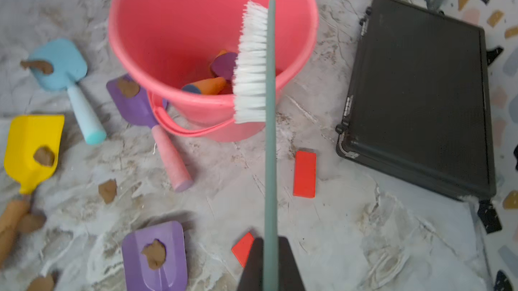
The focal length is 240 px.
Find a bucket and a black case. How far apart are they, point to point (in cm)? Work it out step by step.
Bucket: at (161, 10), depth ≈ 29.5 cm
Black case: at (416, 93), depth ≈ 36.8 cm
Difference in the image plane ≈ 36.5 cm
Depth difference = 36.8 - 29.5 = 7.3 cm
Total distance = √(difference in the image plane² + depth difference²) = √(36.5² + 7.3²) = 37.2 cm
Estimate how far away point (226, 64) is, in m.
0.389
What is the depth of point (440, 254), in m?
0.339
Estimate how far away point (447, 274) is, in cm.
33.0
